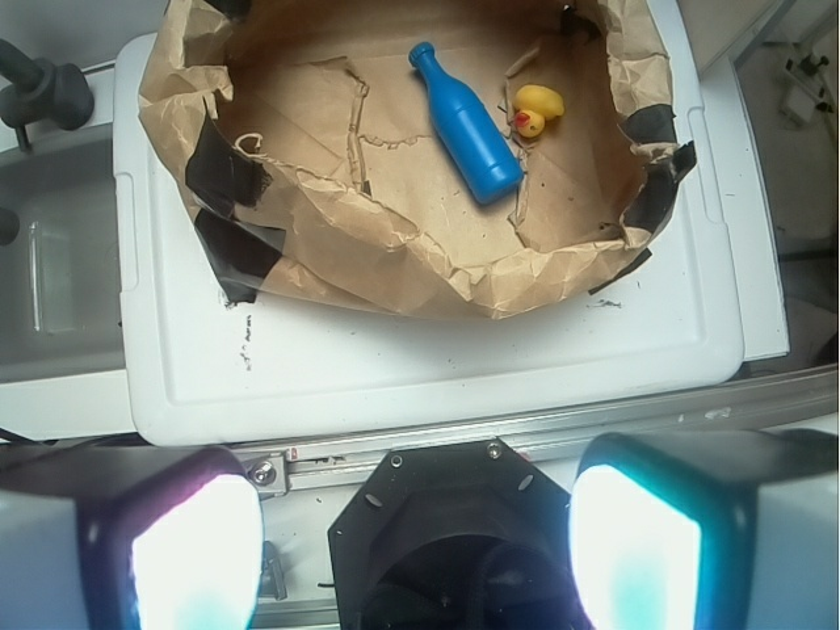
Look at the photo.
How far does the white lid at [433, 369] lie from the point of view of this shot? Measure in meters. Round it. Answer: 0.28
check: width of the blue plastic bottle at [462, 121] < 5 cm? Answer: Yes
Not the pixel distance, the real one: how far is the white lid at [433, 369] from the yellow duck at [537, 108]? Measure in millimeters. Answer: 182
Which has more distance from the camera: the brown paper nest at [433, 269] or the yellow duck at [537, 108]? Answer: yellow duck
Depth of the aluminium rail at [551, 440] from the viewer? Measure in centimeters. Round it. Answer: 28
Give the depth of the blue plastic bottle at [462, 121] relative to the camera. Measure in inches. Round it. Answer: 11
